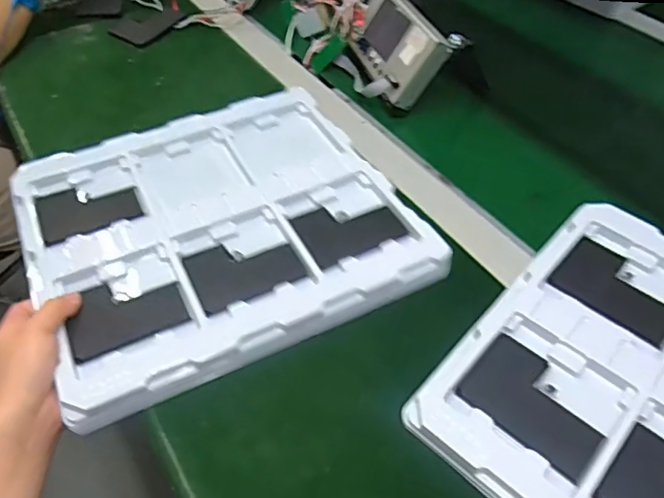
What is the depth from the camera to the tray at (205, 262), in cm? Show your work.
Edge pixels: (62, 416), (451, 248)
Physical size parallel to the image plane ≈ 38.0 cm
Size in the image = √((451 - 62)² + (416 - 248)²) = 424 px
Focal length ≈ 560 px
Depth = focal length · physical size / size in the image = 560 · 38.0 / 424 = 50.2 cm
